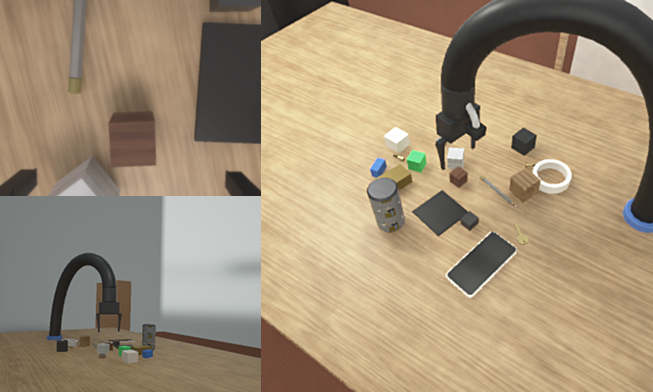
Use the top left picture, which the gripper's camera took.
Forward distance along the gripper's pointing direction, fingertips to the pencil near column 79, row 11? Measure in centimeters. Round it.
7 centimeters
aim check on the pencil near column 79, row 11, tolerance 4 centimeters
No
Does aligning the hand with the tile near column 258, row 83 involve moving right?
Yes
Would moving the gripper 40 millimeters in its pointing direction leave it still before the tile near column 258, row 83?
Yes
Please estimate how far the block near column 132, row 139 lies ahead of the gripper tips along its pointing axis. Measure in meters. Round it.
0.05 meters
